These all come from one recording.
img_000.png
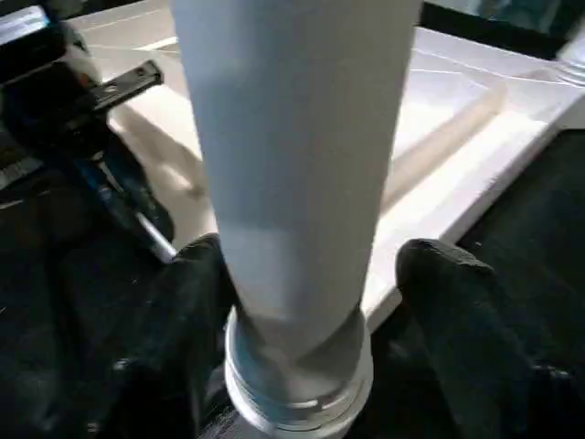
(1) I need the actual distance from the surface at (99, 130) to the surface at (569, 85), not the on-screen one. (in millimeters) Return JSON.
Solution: {"estimate_mm": 358}
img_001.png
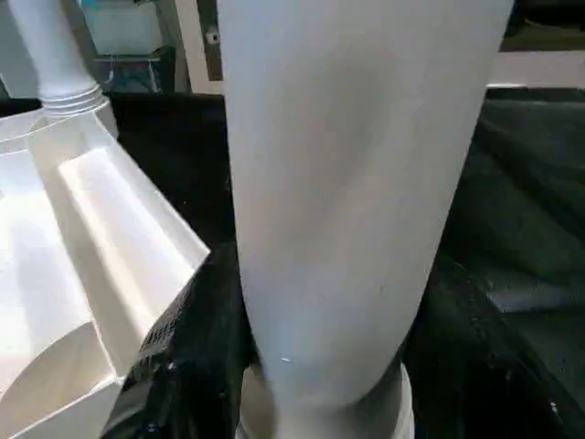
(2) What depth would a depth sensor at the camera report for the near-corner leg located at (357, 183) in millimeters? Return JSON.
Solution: {"estimate_mm": 53}
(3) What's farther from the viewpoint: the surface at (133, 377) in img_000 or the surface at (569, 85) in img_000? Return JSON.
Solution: {"estimate": "surface at (569, 85) in img_000"}
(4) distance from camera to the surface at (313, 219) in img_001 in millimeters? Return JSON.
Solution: {"estimate_mm": 57}
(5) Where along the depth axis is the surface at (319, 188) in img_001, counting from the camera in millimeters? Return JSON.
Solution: {"estimate_mm": 55}
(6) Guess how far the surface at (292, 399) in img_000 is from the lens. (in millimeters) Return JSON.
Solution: {"estimate_mm": 103}
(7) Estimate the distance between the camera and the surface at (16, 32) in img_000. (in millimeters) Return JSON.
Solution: {"estimate_mm": 187}
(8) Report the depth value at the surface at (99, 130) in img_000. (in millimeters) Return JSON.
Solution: {"estimate_mm": 232}
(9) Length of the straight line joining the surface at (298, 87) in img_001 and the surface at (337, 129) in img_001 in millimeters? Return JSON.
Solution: {"estimate_mm": 8}
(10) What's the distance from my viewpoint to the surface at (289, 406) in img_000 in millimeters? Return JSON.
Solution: {"estimate_mm": 103}
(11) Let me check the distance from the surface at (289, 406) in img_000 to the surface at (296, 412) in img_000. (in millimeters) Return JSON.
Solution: {"estimate_mm": 3}
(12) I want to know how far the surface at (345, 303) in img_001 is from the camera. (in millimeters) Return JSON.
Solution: {"estimate_mm": 65}
